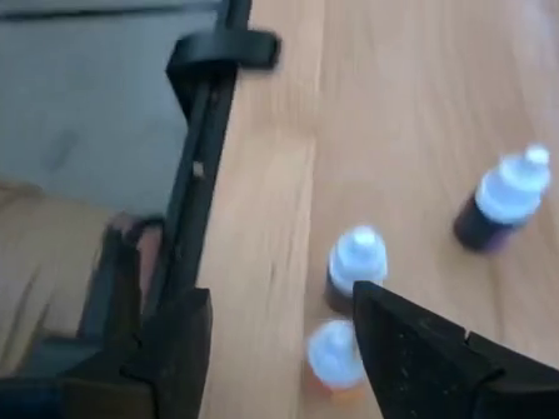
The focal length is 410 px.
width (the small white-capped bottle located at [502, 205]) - 2 centimeters
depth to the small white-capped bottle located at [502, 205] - 13 centimeters
